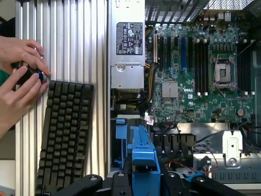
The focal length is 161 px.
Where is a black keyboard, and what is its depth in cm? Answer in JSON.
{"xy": [63, 135], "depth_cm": 44.5}
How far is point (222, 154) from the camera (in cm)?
37.8
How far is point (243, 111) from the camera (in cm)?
46.0
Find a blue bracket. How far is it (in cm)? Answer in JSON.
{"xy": [143, 163], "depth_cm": 10.7}
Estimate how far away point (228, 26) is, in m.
0.46
